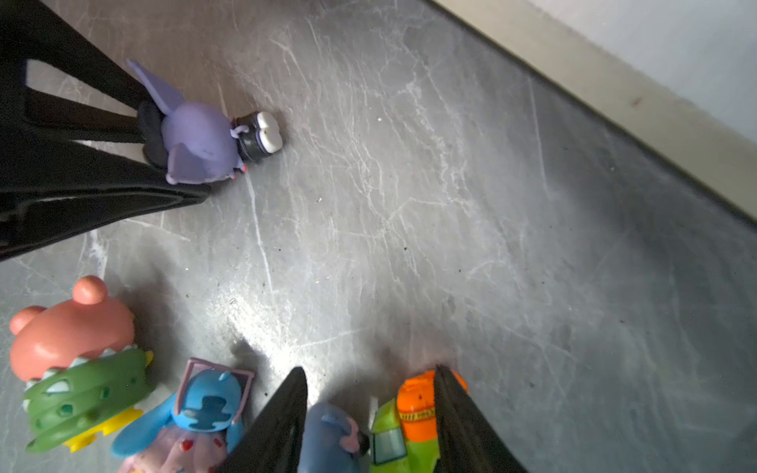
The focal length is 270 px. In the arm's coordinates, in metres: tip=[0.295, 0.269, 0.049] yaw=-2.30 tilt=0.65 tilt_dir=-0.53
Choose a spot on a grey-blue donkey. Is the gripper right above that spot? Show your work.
Grey-blue donkey: at (327, 434)
Going straight down, the gripper lands at: (377, 351)
Offset right in the image ~ -0.016 m
Offset up in the image ~ -0.021 m
Image right, in the arm's axes = (cos(yaw), sin(yaw)) = (cos(-2.30), sin(-2.30)) = (-0.666, -0.746)
Image up, in the arm's axes = (-sin(yaw), cos(yaw)) = (0.746, -0.666)
Move = offset right * image right + offset up * image up = -0.016 * (-0.666, -0.746) + (-0.021) * (0.746, -0.666) = (-0.005, 0.026) m
Goal = tip + move = (0.295, 0.269) + (-0.005, 0.026) = (0.290, 0.295) m
Distance to move = sqrt((-0.005)**2 + 0.026**2) = 0.026 m
Lined up (within 0.02 m)? 0.026 >= 0.02, so no
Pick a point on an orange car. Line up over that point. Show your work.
Orange car: at (416, 405)
Going straight down, the gripper lands at: (377, 351)
Offset right in the image ~ 0.018 m
Offset up in the image ~ -0.012 m
Image right, in the arm's axes = (cos(yaw), sin(yaw)) = (cos(-2.30), sin(-2.30)) = (-0.666, -0.746)
Image up, in the arm's axes = (-sin(yaw), cos(yaw)) = (0.746, -0.666)
Move = offset right * image right + offset up * image up = 0.018 * (-0.666, -0.746) + (-0.012) * (0.746, -0.666) = (-0.021, -0.005) m
Goal = tip + move = (0.295, 0.269) + (-0.021, -0.005) = (0.274, 0.264) m
Distance to move = sqrt((-0.021)**2 + (-0.005)**2) = 0.022 m
Lined up already (within 0.02 m)? 0.022 >= 0.02, so no
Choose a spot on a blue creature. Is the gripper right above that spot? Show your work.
Blue creature: at (209, 405)
Going straight down, the gripper lands at: (377, 351)
Offset right in the image ~ -0.070 m
Offset up in the image ~ -0.017 m
Image right, in the arm's axes = (cos(yaw), sin(yaw)) = (cos(-2.30), sin(-2.30)) = (-0.666, -0.746)
Image up, in the arm's axes = (-sin(yaw), cos(yaw)) = (0.746, -0.666)
Move = offset right * image right + offset up * image up = -0.070 * (-0.666, -0.746) + (-0.017) * (0.746, -0.666) = (0.034, 0.064) m
Goal = tip + move = (0.295, 0.269) + (0.034, 0.064) = (0.329, 0.333) m
Distance to move = sqrt(0.034**2 + 0.064**2) = 0.072 m
Lined up (within 0.02 m)? 0.072 >= 0.02, so no
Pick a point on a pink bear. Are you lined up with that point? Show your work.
Pink bear: at (69, 331)
Going straight down, the gripper lands at: (377, 351)
Offset right in the image ~ -0.133 m
Offset up in the image ~ 0.012 m
Image right, in the arm's axes = (cos(yaw), sin(yaw)) = (cos(-2.30), sin(-2.30)) = (-0.666, -0.746)
Image up, in the arm's axes = (-sin(yaw), cos(yaw)) = (0.746, -0.666)
Move = offset right * image right + offset up * image up = -0.133 * (-0.666, -0.746) + 0.012 * (0.746, -0.666) = (0.098, 0.091) m
Goal = tip + move = (0.295, 0.269) + (0.098, 0.091) = (0.393, 0.360) m
Distance to move = sqrt(0.098**2 + 0.091**2) = 0.134 m
Lined up (within 0.02 m)? 0.134 >= 0.02, so no
